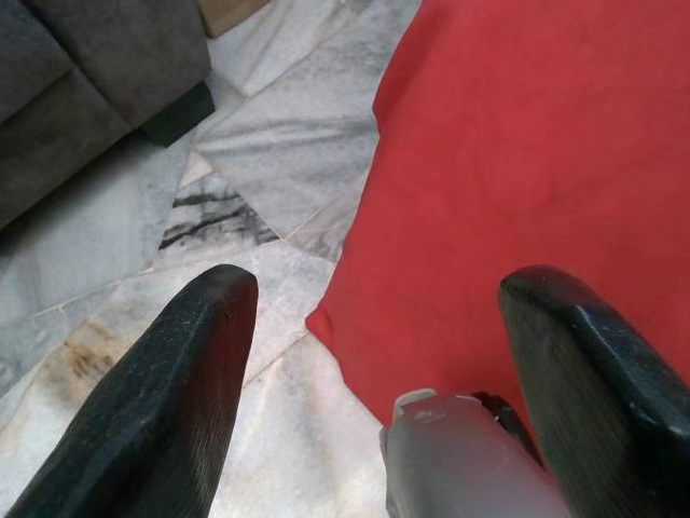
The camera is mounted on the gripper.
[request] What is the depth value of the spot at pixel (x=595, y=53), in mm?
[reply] 224
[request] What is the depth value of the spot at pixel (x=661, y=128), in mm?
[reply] 212
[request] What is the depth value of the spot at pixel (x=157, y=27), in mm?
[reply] 629
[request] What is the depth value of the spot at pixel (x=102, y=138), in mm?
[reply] 702
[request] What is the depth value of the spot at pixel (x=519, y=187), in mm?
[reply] 271
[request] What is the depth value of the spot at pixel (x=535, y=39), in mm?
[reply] 243
